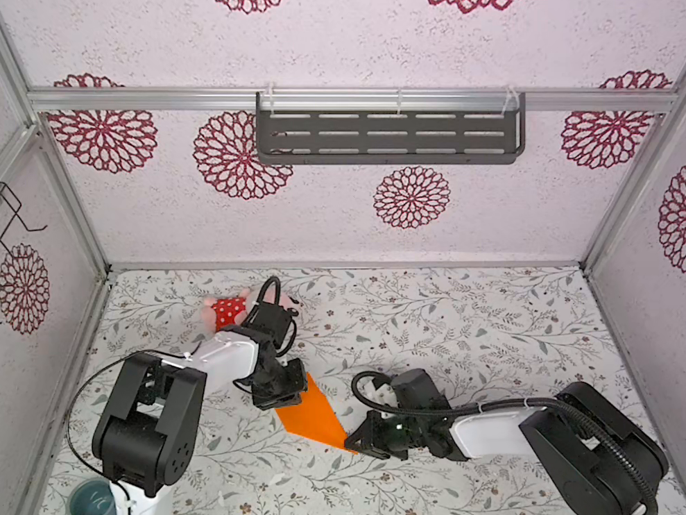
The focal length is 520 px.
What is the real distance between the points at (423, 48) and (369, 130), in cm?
16.1
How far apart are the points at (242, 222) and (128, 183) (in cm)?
25.4
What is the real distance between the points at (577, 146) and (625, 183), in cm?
14.8
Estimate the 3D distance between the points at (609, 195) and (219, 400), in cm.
94.8
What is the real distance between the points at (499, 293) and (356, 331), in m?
0.354
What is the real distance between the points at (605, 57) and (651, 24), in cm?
7.8
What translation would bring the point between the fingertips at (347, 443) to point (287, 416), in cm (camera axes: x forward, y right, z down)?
3.6, -11.2, -4.2
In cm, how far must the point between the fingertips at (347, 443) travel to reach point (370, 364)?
18.7
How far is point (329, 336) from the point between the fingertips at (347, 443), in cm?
25.1
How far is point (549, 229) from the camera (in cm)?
122.0
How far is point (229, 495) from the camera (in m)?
0.892
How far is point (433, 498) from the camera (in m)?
0.890
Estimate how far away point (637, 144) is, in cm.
104.3
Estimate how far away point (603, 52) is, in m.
0.905
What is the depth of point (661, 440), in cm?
100.6
